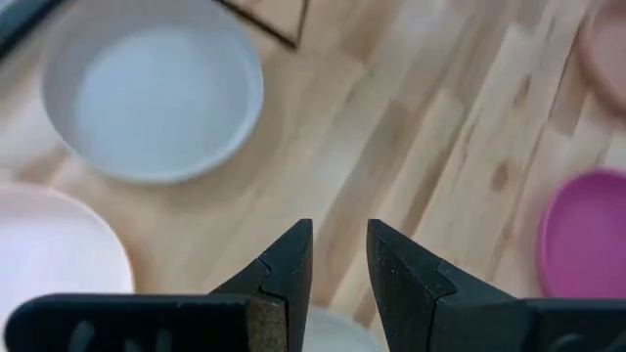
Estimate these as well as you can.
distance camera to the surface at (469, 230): 13 in
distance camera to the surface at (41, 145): 11 in
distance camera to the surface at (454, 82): 15 in
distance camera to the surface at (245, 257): 11 in
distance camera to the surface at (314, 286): 12 in
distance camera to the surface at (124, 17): 12 in
